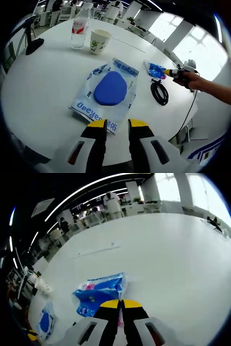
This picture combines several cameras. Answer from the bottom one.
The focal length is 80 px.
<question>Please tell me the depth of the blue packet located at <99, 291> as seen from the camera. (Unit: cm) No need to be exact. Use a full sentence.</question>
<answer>The blue packet located at <99, 291> lies at roughly 13 cm from the camera.</answer>
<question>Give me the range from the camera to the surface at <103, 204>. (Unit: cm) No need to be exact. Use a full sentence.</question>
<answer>The range from the camera to the surface at <103, 204> is 226 cm.</answer>
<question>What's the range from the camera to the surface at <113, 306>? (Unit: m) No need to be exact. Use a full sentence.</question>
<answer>The depth of the surface at <113, 306> is 0.08 m.</answer>
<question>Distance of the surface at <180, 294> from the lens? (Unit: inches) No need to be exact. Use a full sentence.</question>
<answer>Seen from the camera, the surface at <180, 294> lies at a depth of 5 in.</answer>
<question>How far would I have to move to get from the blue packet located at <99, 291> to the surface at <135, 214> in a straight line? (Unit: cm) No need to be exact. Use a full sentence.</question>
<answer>The 3D distance between the blue packet located at <99, 291> and the surface at <135, 214> comes to 303 cm.</answer>
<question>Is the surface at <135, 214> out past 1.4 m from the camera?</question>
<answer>Yes</answer>
